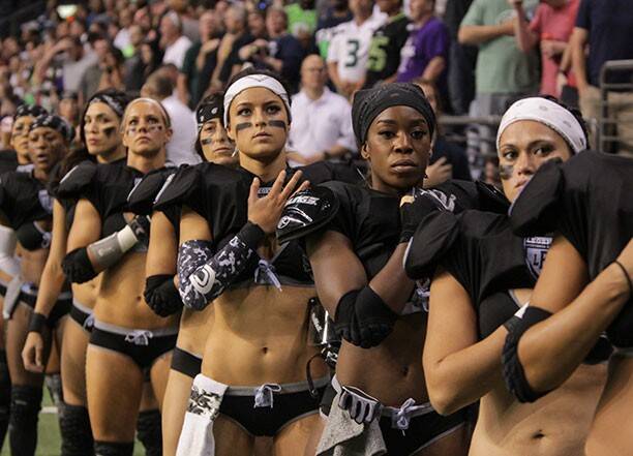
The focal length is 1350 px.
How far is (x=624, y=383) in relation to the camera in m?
2.85

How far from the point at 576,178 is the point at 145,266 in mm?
3509

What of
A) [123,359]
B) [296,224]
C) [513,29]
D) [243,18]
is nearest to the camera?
[296,224]

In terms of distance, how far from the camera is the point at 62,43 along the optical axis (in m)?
18.1

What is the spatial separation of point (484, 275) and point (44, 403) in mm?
7389

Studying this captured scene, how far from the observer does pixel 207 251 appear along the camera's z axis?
479 cm

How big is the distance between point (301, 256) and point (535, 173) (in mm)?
1690

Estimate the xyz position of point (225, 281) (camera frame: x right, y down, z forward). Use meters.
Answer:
(-0.31, 0.18, 4.60)

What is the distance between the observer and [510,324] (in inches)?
119

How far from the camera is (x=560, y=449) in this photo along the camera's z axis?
3268 millimetres

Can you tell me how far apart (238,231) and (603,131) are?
440 centimetres

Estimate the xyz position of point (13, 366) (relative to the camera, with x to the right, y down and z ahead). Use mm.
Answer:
(-1685, 772, 7527)

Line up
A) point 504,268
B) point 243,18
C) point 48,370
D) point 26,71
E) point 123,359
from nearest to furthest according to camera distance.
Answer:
point 504,268 → point 123,359 → point 48,370 → point 243,18 → point 26,71

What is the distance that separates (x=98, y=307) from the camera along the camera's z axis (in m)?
6.22

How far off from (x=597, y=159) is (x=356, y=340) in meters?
1.21

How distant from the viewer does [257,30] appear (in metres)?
13.1

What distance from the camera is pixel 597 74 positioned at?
866 centimetres

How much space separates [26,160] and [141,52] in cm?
726

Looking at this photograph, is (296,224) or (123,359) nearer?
(296,224)

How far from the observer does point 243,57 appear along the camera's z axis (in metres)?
12.4

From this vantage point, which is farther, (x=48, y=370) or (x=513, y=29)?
(x=513, y=29)

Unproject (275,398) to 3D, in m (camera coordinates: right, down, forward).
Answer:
(-0.14, 0.60, 4.74)
